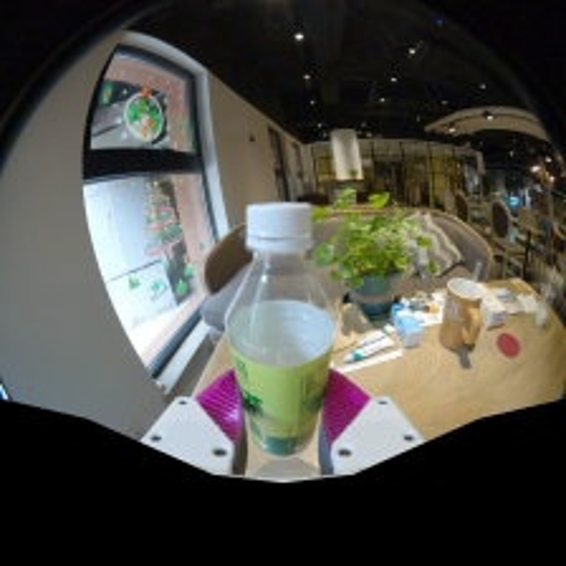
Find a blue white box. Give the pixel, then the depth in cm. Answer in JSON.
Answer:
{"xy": [408, 322], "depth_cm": 40.9}

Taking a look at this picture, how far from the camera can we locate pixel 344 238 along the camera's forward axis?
439 mm

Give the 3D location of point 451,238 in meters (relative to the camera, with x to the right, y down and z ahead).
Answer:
(1.165, -0.301, 1.189)

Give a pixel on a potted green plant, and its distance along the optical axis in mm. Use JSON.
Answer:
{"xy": [370, 248], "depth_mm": 440}

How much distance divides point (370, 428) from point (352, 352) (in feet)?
1.183

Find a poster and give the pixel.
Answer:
(142, 114)

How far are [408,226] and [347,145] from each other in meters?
5.024

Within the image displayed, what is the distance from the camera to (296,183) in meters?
4.966

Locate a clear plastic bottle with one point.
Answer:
(281, 329)

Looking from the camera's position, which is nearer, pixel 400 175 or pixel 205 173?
pixel 205 173

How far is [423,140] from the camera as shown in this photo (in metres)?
4.076

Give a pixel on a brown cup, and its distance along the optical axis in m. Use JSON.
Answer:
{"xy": [461, 314], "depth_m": 0.311}

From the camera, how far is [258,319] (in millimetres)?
88

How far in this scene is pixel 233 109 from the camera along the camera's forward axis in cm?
176.2

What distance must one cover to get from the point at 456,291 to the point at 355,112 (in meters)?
5.221

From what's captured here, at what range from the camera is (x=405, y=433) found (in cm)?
6.2

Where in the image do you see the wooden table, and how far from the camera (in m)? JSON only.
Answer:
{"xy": [435, 385], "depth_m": 0.287}

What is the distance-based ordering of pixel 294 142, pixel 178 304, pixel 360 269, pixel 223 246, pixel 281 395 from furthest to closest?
pixel 294 142 → pixel 223 246 → pixel 178 304 → pixel 360 269 → pixel 281 395

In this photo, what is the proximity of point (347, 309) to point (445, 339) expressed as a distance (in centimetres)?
24.6

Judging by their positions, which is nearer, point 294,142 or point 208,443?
point 208,443

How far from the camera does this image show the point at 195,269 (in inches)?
57.84

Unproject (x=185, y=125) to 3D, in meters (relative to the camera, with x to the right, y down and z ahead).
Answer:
(-0.743, -1.180, 1.212)

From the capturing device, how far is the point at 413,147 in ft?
15.223
